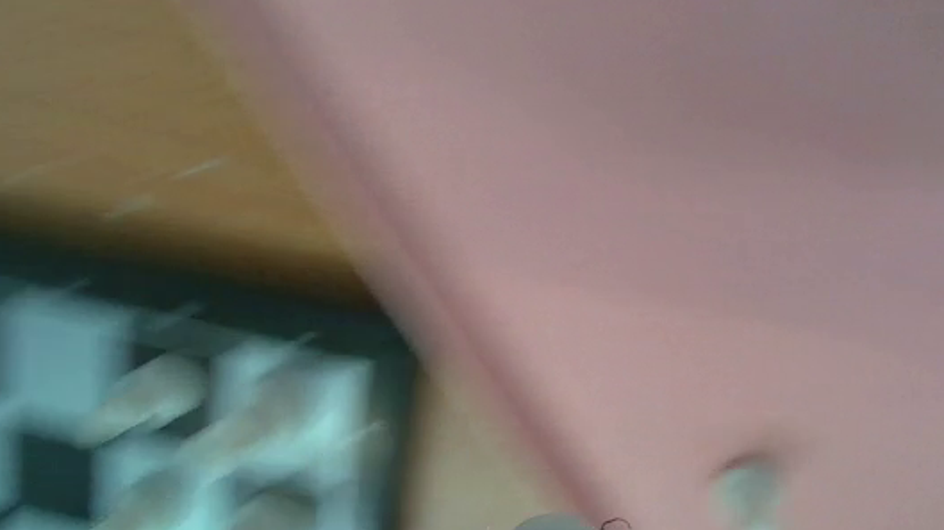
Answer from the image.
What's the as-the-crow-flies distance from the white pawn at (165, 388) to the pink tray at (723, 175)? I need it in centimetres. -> ~15 centimetres
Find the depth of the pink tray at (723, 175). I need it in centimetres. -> ~17 centimetres
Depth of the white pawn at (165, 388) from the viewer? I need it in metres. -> ~0.18 metres
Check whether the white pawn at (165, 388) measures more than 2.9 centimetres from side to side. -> no
